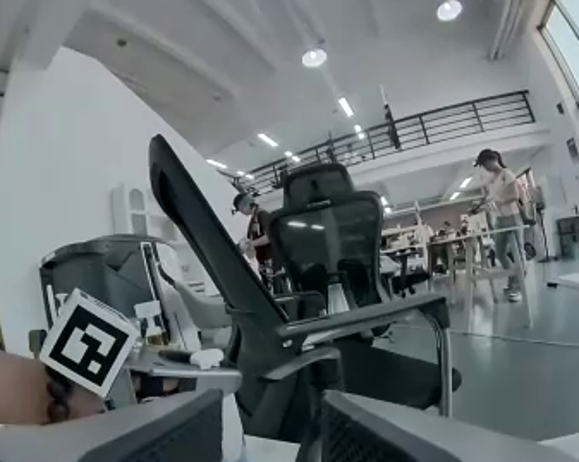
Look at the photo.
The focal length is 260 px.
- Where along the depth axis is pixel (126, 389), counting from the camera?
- 0.18 meters
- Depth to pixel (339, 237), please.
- 1.09 meters
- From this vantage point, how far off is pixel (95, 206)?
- 2.13 meters
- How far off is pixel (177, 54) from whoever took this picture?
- 5.20 meters
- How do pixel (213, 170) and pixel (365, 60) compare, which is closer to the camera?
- pixel (213, 170)
